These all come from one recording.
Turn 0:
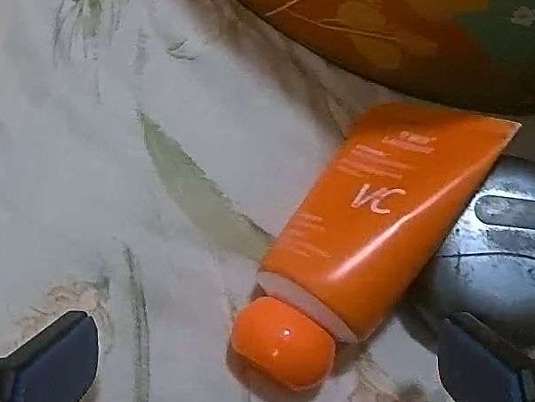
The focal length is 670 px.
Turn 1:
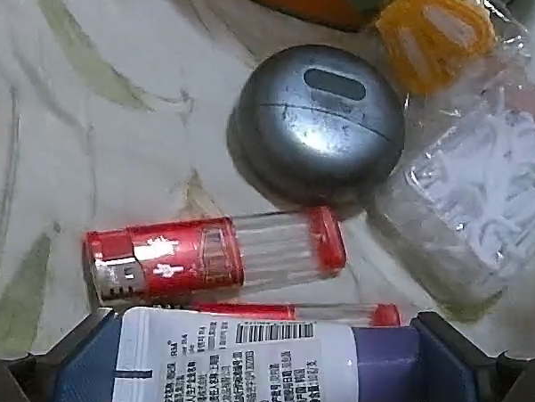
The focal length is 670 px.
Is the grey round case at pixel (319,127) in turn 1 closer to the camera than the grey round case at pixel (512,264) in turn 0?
nope
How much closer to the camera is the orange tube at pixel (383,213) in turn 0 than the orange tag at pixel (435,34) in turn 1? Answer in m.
0.069 meters
